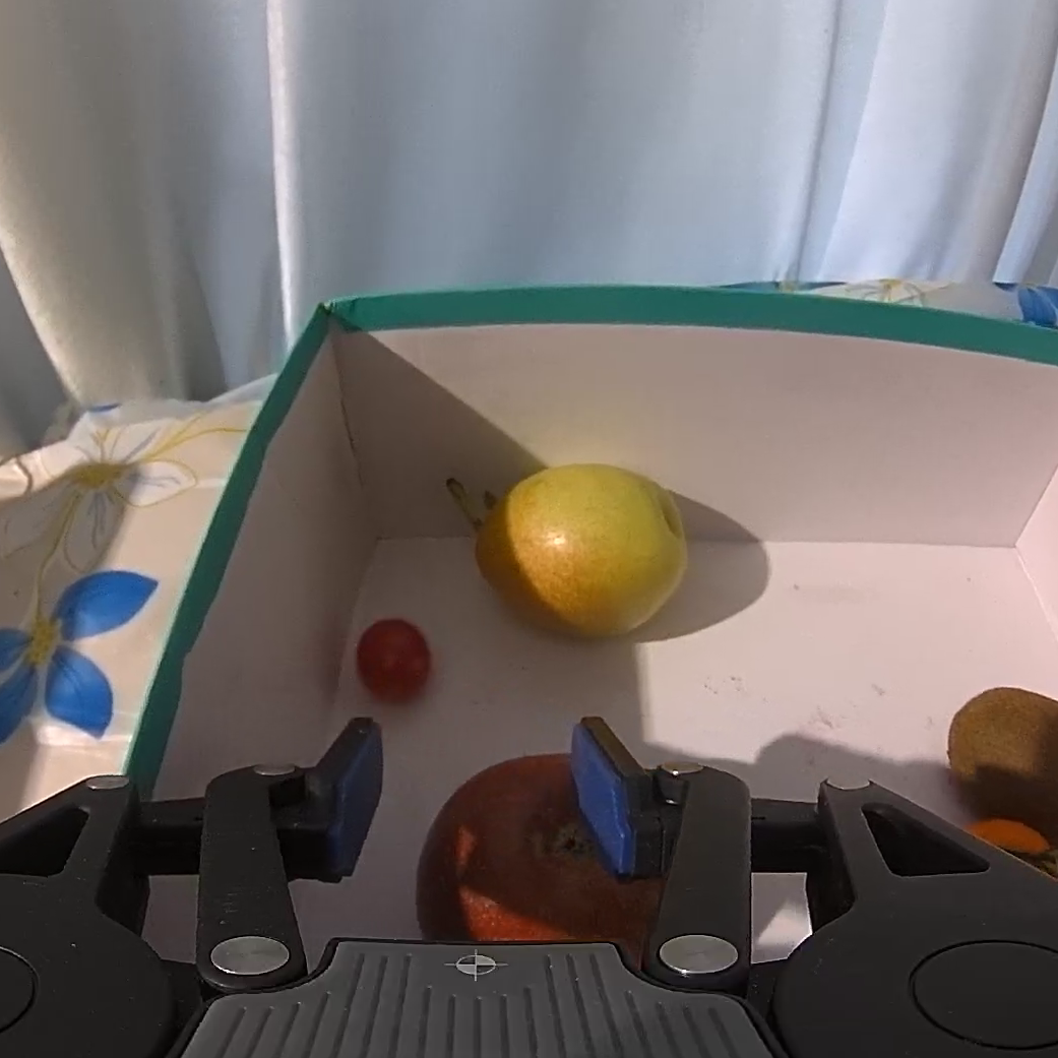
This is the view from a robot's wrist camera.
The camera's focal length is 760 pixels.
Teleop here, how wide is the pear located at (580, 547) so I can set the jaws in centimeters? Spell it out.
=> seven centimetres
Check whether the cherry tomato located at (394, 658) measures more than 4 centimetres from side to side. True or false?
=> false
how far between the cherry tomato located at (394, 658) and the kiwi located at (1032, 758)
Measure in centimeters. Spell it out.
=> twenty-one centimetres
